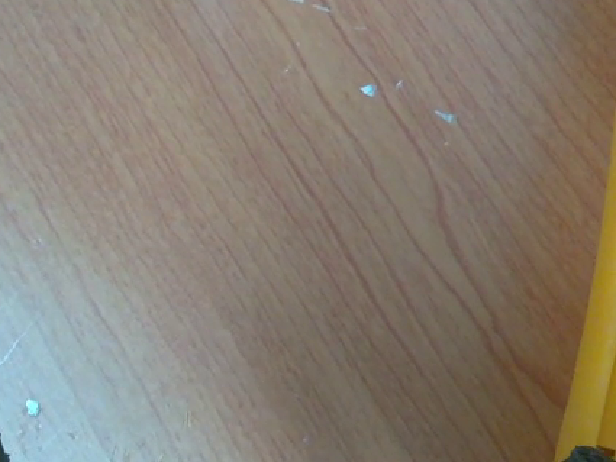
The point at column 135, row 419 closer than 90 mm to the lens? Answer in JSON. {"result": false}
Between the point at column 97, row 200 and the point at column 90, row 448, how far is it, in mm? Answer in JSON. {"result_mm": 75}
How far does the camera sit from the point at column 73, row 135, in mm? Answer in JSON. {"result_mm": 178}
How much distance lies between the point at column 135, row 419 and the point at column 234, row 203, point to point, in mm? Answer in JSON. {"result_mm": 71}
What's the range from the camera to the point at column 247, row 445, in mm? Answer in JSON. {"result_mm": 161}
